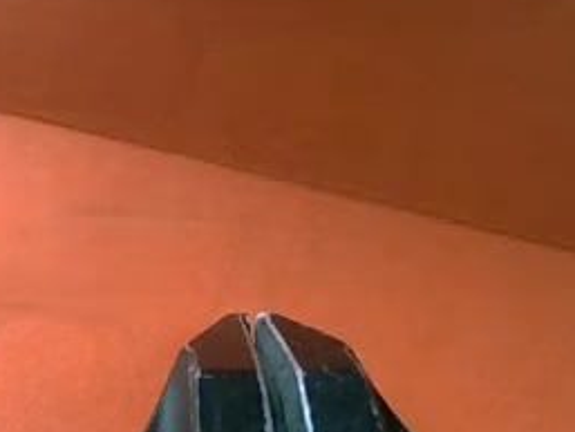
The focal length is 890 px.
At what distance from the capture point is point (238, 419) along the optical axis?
0.070 meters

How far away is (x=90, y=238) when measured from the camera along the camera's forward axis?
0.365 ft

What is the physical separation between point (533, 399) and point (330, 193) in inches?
1.53

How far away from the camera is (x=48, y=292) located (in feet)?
0.343

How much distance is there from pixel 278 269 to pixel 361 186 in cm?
2.0

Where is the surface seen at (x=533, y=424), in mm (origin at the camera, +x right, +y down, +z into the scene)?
(29, 24, 105)

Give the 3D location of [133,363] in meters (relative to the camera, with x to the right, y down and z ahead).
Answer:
(-0.018, 0.017, 0.101)

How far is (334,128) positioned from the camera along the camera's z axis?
0.412 feet

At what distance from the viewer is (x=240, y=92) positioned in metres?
0.124

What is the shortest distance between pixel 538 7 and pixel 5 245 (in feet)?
0.254

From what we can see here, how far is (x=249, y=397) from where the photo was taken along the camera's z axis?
2.90 inches

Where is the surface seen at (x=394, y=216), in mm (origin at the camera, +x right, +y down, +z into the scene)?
(15, 0, 126)

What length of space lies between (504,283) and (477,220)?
0.036 ft

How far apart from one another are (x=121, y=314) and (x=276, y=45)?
44mm

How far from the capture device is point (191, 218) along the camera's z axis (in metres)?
0.117

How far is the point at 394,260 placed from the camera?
0.394 ft

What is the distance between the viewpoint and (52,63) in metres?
0.121
